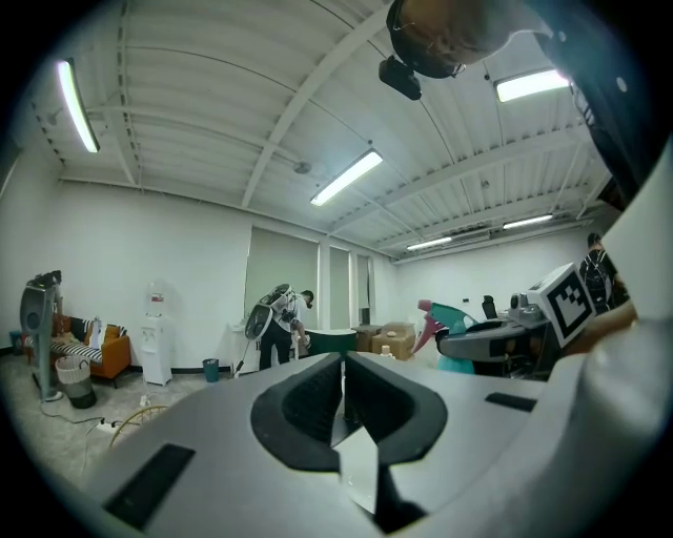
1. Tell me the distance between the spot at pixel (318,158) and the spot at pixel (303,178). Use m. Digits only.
0.426
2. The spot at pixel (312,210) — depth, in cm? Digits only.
291.5
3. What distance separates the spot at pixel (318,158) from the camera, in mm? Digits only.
1695
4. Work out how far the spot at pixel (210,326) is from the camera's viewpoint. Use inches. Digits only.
75.0
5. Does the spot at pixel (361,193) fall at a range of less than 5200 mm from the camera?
yes
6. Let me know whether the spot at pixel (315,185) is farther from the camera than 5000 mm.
no
